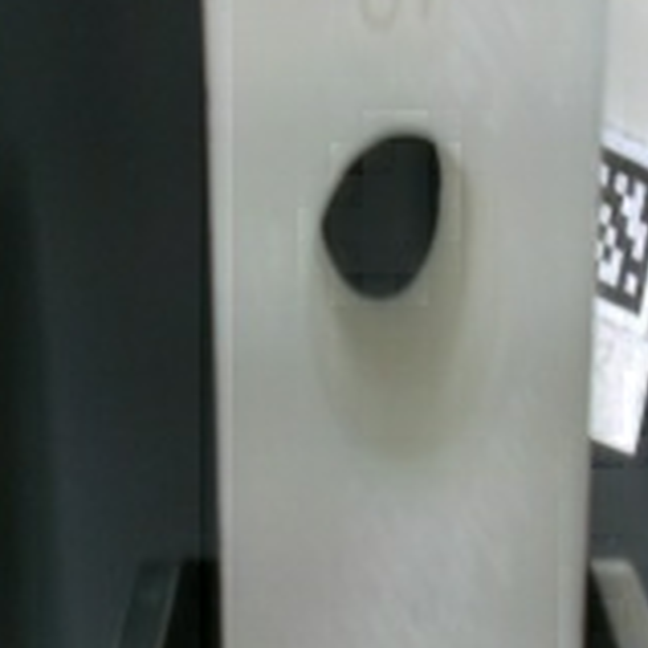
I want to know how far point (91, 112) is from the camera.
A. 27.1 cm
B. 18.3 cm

B

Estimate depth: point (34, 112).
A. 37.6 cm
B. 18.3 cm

B

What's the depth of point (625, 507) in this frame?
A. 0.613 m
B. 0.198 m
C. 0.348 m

B

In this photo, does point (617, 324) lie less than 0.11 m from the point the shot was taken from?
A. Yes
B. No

B

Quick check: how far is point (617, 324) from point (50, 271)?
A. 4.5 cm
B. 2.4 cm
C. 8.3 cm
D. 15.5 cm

D

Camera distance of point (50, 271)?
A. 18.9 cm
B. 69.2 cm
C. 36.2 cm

A

